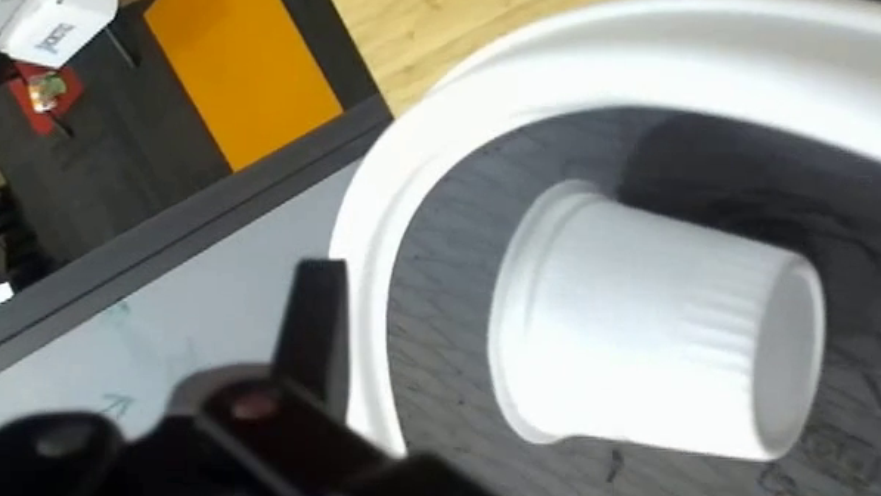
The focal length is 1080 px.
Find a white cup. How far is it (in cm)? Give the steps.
Position in the image: (660, 316)
Edge pixels: (648, 444), (665, 217)
Apparent span = √((665 − 648)² + (444 − 217)²) = 228 px
True span ≈ 4.0 cm
Distance = focal length × true span ÷ apparent span = 1080 × 4.0 ÷ 228 = 18.9 cm
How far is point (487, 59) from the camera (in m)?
0.225
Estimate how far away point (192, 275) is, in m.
1.006
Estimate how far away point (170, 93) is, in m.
2.770
